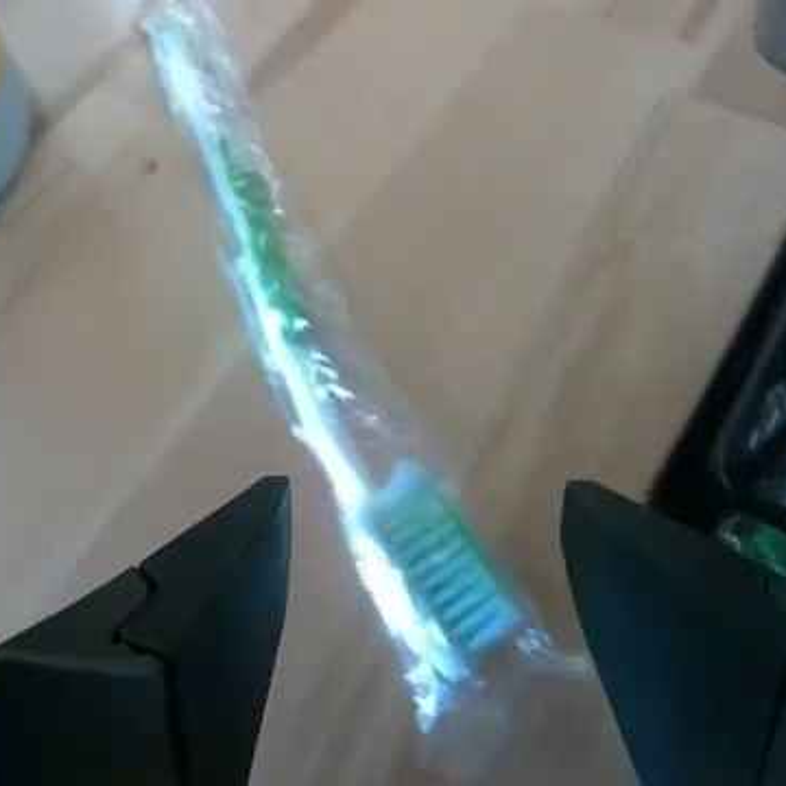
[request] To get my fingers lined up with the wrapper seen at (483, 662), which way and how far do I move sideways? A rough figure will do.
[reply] To be in line with the wrapper seen at (483, 662), the fingertips should slide 1 cm right.
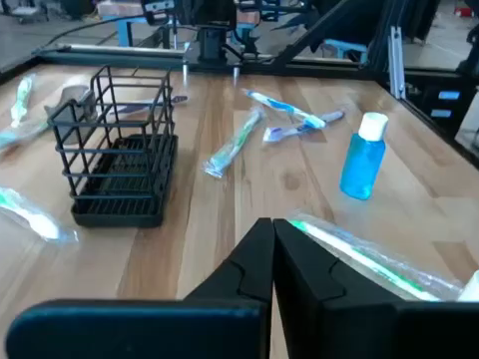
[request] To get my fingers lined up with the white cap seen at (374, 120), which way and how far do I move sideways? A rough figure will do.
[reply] To be in line with the white cap seen at (374, 120), the fingertips should slide 11 cm right.
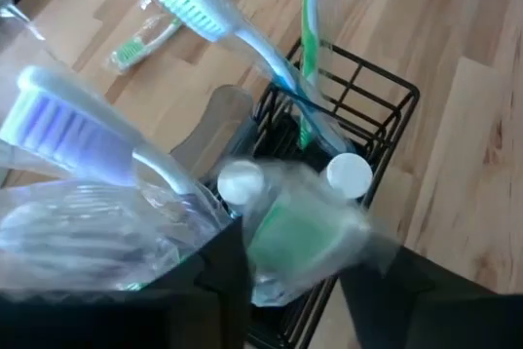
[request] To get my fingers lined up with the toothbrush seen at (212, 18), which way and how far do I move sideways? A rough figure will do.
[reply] To be in line with the toothbrush seen at (212, 18), the fingertips should slide 3 cm left.
